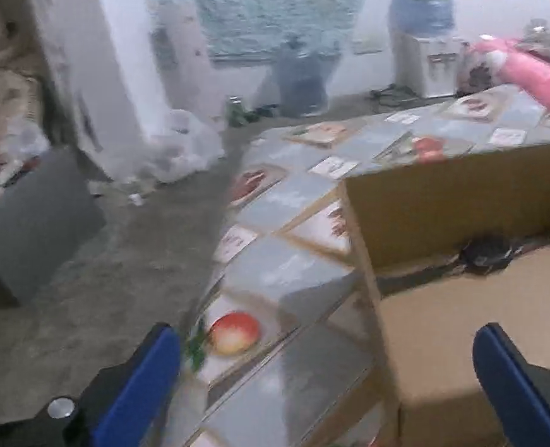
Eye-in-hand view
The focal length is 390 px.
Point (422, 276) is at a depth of 0.34 meters.
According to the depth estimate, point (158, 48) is 1.77 meters from the camera.
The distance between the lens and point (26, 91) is 1.35 meters.
